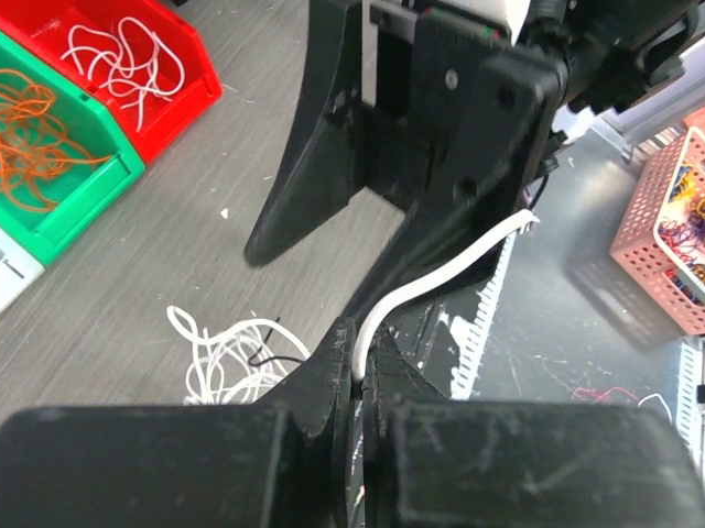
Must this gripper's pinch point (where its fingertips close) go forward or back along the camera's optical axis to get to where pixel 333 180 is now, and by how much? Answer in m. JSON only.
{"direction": "forward", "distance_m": 0.079}

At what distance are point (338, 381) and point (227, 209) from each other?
422 millimetres

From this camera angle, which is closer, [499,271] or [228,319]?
[228,319]

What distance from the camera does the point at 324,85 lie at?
0.196 meters

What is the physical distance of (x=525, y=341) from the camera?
0.589 meters

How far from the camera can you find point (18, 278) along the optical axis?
1.192 feet

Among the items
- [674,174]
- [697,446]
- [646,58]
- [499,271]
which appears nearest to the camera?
[646,58]

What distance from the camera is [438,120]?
0.192 m

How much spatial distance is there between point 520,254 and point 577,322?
12.2 centimetres

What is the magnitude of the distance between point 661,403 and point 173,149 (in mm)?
710

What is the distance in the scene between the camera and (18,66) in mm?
377

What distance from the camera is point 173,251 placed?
1.484ft

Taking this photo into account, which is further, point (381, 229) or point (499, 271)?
point (499, 271)

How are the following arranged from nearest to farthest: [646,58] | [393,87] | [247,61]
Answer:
[393,87]
[646,58]
[247,61]

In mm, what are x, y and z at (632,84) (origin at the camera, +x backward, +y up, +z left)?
(-246, 95, -148)

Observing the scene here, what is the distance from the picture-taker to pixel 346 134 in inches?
8.56

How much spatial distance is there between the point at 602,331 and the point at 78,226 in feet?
2.098

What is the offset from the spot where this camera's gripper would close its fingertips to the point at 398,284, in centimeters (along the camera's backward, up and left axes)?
(-3.5, 1.1, -1.7)

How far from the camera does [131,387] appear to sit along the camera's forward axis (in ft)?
1.318

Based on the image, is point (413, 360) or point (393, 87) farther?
point (413, 360)

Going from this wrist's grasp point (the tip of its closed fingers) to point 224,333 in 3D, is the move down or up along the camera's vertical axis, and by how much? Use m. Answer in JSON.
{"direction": "down", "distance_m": 0.047}

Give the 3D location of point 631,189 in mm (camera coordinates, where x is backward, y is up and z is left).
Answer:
(-790, 126, -472)

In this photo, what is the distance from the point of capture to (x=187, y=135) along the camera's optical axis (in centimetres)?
49.5

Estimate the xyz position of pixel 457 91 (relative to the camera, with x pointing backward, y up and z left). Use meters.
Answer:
(-0.178, 0.065, -0.040)

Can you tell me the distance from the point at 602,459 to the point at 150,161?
1.536 ft

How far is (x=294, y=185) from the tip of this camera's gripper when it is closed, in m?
0.083

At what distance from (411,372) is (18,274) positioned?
375 millimetres
